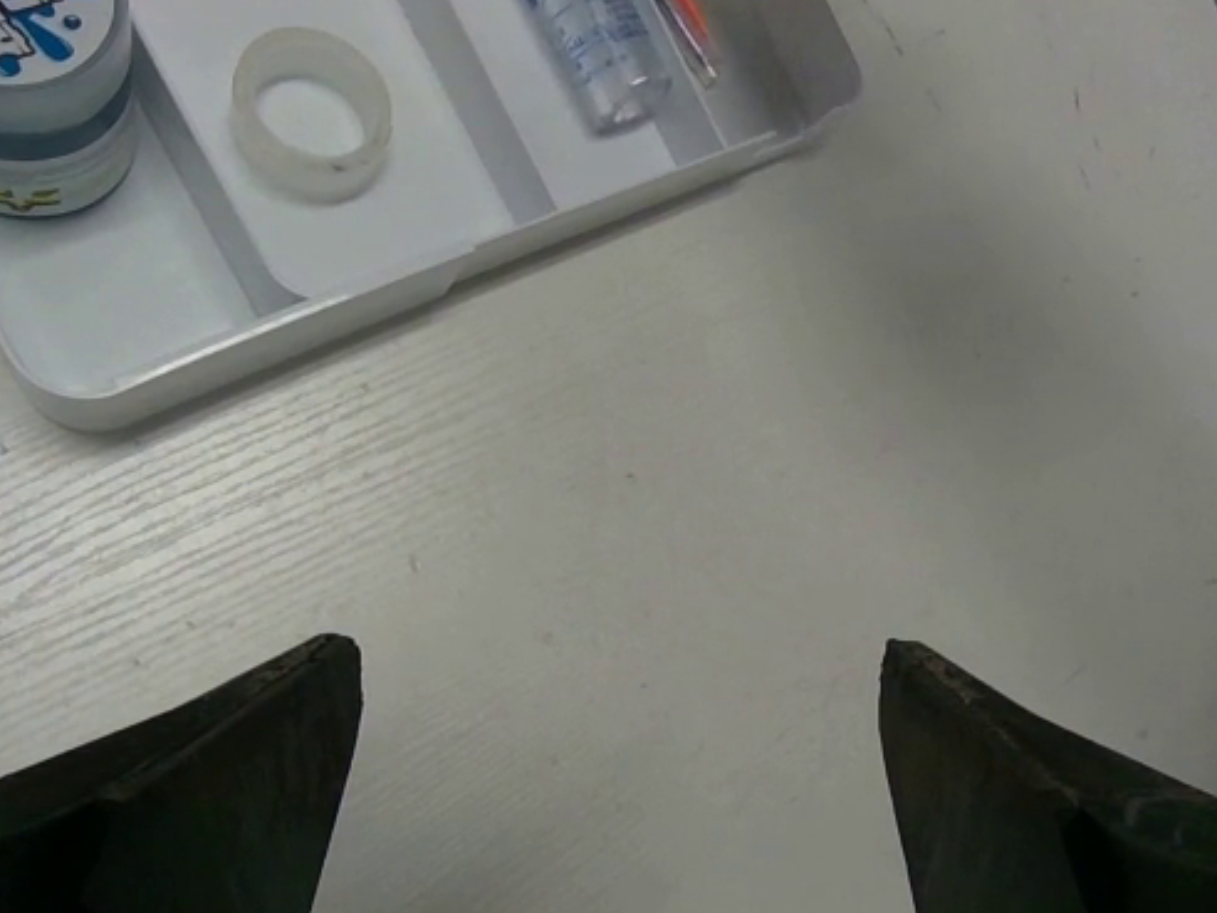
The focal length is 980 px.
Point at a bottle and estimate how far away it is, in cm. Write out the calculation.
Pixel: (582, 8)
Opposite edges: (549, 45), (634, 4)
Span in the image = √((634 − 549)² + (45 − 4)²) = 94 px
Physical span ≈ 3.6 cm
Distance = focal length × physical span ÷ span in the image = 980 × 3.6 ÷ 94 = 37.5 cm
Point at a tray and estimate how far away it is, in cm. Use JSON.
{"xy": [132, 305], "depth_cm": 30.3}
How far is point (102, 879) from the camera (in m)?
0.08
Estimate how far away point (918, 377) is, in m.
0.45
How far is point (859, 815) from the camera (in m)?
0.40
